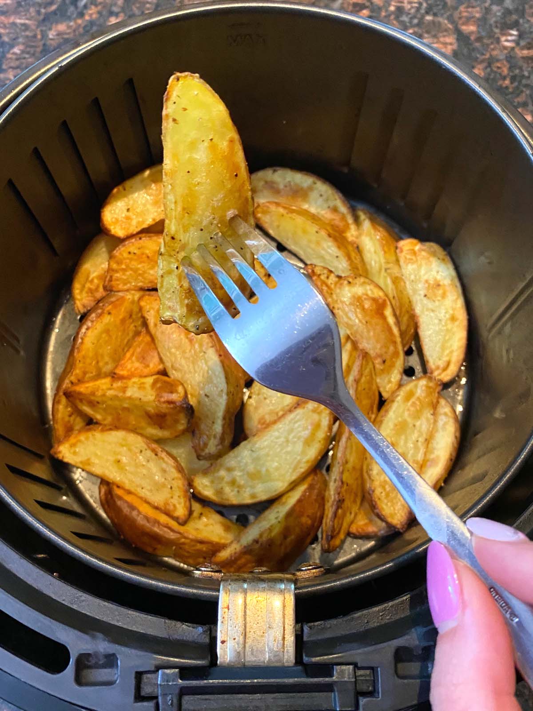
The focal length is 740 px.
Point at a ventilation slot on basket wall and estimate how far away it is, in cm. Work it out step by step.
Location: (126, 128)
Edges: (117, 87), (137, 172)
Apparent size = √((137 - 117)² + (172 - 87)²) = 87 px
Actual size ≈ 3.9 cm
Depth = focal length · actual size / apparent size = 740 · 3.9 / 87 = 33.2 cm
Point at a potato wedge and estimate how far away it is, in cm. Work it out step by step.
Location: (197, 188)
Edges: (188, 329), (203, 81)
Apparent size = √((203 - 188)² + (329 - 81)²) = 248 px
Actual size ≈ 8.4 cm
Depth = focal length · actual size / apparent size = 740 · 8.4 / 248 = 25.1 cm
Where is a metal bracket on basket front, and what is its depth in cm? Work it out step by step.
Location: (256, 620)
Edges: (253, 665), (259, 570)
Apparent size = √((259 - 253)² + (665 - 570)²) = 95 px
Actual size ≈ 2.8 cm
Depth = focal length · actual size / apparent size = 740 · 2.8 / 95 = 21.8 cm
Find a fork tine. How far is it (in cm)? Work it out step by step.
Location: (207, 298)
Edges: (183, 259), (226, 329)
Apparent size = √((226 - 183)² + (329 - 259)²) = 82 px
Actual size ≈ 2.7 cm
Depth = focal length · actual size / apparent size = 740 · 2.7 / 82 = 24.4 cm
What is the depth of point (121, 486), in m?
0.295
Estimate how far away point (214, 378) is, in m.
0.305
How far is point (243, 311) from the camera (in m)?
0.242
